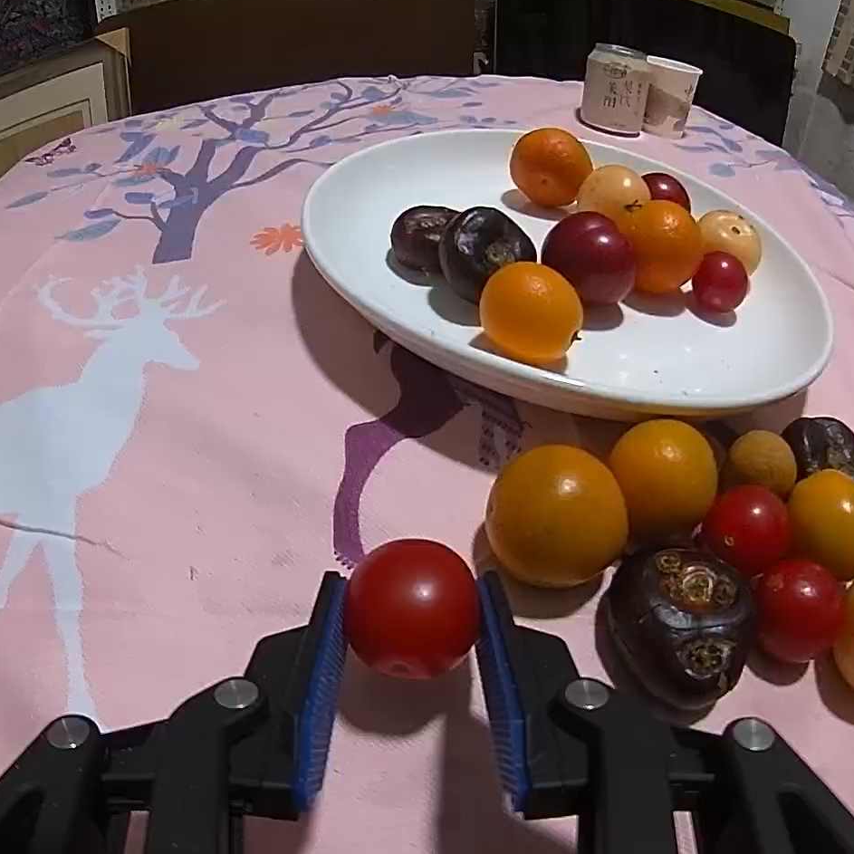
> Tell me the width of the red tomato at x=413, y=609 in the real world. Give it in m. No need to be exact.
0.03 m.
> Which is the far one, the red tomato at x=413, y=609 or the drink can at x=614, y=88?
The drink can.
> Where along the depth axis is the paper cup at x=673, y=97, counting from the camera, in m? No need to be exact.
0.44 m.
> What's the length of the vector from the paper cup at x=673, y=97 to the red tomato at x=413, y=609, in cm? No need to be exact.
59 cm.
